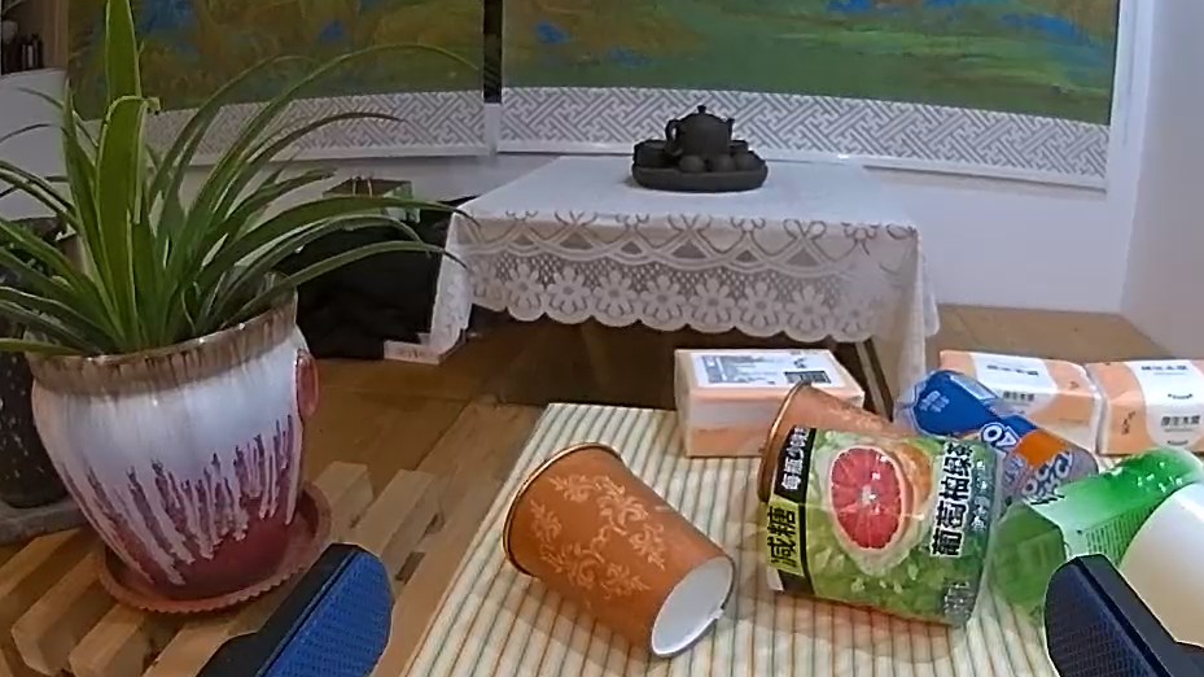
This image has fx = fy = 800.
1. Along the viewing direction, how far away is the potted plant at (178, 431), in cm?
29
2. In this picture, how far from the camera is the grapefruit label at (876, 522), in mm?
327
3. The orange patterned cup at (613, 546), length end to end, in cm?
10
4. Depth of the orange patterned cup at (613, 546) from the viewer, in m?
0.32
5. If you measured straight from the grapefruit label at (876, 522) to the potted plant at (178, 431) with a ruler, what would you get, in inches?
12
